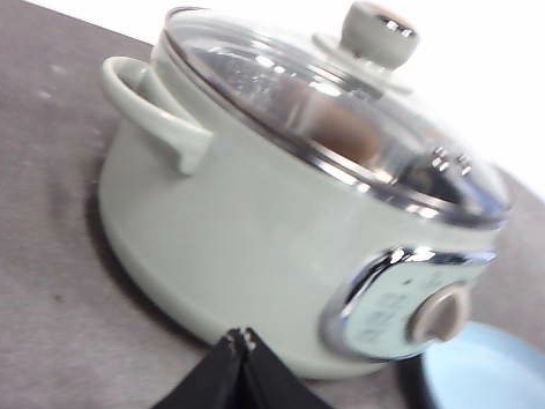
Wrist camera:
> The round knob @ column 376, row 36, left or right of the fingertips, and how much?
a. 7.6 centimeters right
b. 7.6 centimeters left
a
> In the gripper's frame, where vertically is the round knob @ column 376, row 36 compared with the gripper's line of pointing?
a. 7.5 centimeters up
b. 7.5 centimeters down
a
> How far does the arm still need to advance before the fingertips are even with the round knob @ column 376, row 36?
a. 13.7 centimeters
b. 9.3 centimeters
c. 29.5 centimeters
d. 20.1 centimeters
d
